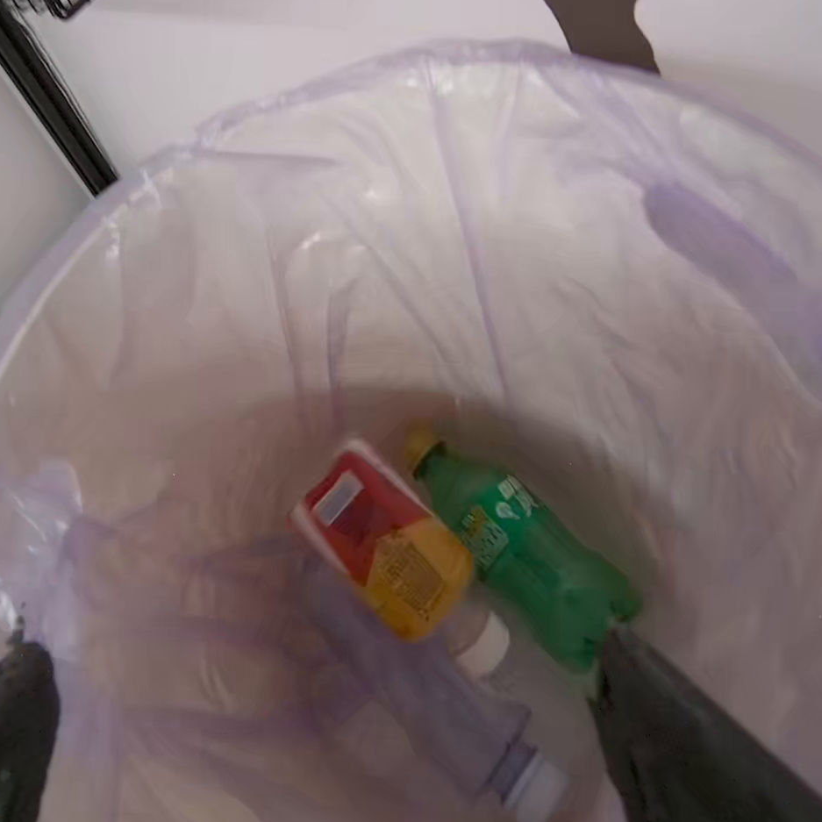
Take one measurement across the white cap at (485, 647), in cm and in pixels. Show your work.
Physical size ≈ 3.7 cm
Edge pixels: (467, 675), (503, 621)
Size in pixels = √((503 − 467)² + (675 − 621)²) = 65 px
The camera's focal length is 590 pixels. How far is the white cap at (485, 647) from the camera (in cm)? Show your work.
Distance = focal length × physical size / size in pixels = 590 × 3.7 / 65 = 33.6 cm
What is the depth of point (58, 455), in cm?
20.5
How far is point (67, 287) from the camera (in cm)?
21.5
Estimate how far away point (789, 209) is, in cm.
16.4
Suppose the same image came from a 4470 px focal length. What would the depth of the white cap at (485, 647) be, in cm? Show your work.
Distance = focal length × physical size / size in pixels = 4470 × 3.7 / 65 = 254.4 cm
